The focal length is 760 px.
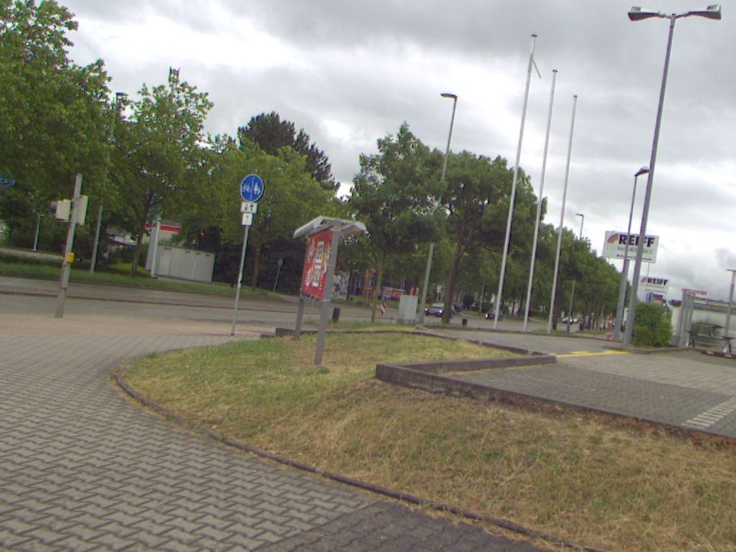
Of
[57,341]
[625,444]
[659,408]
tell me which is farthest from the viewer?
[57,341]

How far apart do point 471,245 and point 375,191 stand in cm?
1352

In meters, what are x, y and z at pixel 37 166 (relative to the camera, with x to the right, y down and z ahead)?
(-14.18, -4.52, 33.76)

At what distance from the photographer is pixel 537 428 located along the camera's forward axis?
5742 mm

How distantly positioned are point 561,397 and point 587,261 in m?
53.6

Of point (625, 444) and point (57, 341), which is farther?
point (57, 341)

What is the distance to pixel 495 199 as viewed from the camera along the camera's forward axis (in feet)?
125

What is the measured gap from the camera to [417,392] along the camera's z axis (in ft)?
21.5

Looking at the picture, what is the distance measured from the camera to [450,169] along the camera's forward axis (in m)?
36.9

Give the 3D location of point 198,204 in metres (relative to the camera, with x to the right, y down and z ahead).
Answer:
(-10.80, -4.35, 49.53)

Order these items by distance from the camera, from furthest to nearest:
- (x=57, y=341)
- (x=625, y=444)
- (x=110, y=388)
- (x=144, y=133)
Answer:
(x=144, y=133) → (x=57, y=341) → (x=110, y=388) → (x=625, y=444)

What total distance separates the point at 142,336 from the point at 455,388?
30.1 feet

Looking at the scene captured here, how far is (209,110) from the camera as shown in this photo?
4871 centimetres

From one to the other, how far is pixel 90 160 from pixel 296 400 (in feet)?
110

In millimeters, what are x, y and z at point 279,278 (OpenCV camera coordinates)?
(-8468, 230, 74844)

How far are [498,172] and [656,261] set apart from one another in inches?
497

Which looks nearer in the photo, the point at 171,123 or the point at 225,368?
the point at 225,368

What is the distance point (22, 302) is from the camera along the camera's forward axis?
22206mm

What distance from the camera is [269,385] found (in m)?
7.78

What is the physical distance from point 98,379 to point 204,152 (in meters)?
40.9

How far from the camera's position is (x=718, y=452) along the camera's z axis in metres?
5.21

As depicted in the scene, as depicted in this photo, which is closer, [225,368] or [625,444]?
[625,444]

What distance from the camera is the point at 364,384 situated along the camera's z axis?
6930mm
